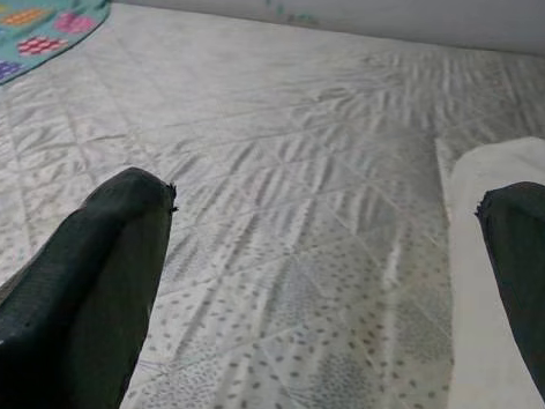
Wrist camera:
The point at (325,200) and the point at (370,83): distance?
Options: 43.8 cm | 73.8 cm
43.8 cm
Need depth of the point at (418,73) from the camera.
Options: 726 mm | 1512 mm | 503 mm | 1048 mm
1048 mm
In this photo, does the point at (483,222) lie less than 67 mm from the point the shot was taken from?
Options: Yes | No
No
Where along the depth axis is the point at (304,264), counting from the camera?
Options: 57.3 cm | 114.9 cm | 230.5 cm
57.3 cm
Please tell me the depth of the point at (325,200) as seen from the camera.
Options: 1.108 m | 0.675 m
0.675 m
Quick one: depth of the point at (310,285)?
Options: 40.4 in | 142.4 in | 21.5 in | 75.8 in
21.5 in
